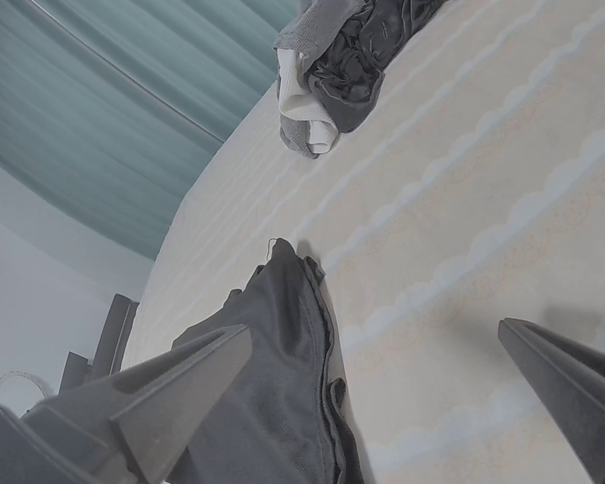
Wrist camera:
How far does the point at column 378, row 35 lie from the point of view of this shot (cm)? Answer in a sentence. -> The distance between the lens and the point at column 378, row 35 is 30.1 cm.
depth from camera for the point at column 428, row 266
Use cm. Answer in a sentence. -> The depth at the point at column 428, row 266 is 15.7 cm.
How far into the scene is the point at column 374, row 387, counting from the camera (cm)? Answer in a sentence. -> In this image, the depth of the point at column 374, row 387 is roughly 15.7 cm.
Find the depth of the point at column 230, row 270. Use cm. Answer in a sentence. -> The distance between the lens and the point at column 230, row 270 is 43.8 cm.
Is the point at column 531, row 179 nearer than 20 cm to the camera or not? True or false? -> True
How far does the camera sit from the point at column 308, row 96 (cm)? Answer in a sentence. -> From the look of it, the point at column 308, row 96 is 32.7 cm from the camera.
